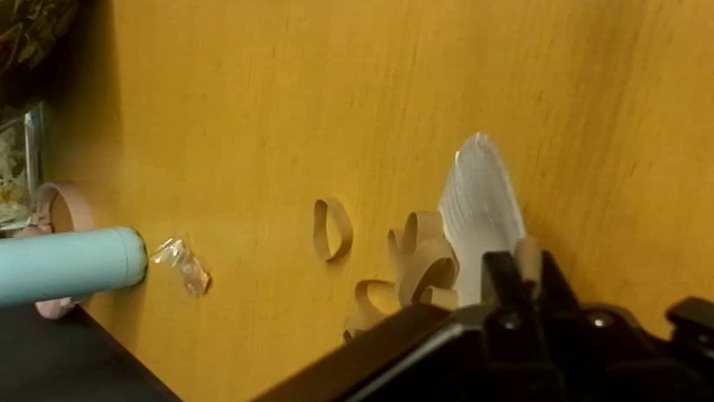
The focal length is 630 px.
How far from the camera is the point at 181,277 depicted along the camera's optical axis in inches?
26.52

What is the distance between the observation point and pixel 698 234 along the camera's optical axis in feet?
0.951

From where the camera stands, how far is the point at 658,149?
30.2cm

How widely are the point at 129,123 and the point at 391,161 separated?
0.403 metres

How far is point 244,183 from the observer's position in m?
0.581

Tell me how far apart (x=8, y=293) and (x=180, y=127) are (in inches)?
8.98

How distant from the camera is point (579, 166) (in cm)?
33.5

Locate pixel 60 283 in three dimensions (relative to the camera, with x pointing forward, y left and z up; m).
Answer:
(0.669, 0.301, -0.086)

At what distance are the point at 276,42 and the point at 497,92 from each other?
0.738ft

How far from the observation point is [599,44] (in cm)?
32.3

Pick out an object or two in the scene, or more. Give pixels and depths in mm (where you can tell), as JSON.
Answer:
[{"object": "rubber bands", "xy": [418, 256]}, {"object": "bottle", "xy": [20, 269], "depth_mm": 642}, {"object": "bench", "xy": [680, 137], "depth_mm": 294}]

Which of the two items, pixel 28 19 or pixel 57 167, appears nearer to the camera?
pixel 28 19

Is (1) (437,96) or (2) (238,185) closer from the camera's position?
(1) (437,96)

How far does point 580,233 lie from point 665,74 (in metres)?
0.092

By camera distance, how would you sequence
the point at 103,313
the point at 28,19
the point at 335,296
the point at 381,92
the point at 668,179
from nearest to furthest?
the point at 668,179, the point at 381,92, the point at 335,296, the point at 28,19, the point at 103,313

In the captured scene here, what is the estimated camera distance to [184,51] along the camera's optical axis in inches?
24.99

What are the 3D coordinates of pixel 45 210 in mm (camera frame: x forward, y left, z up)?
(910, 427, -14)

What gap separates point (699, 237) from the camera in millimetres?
289
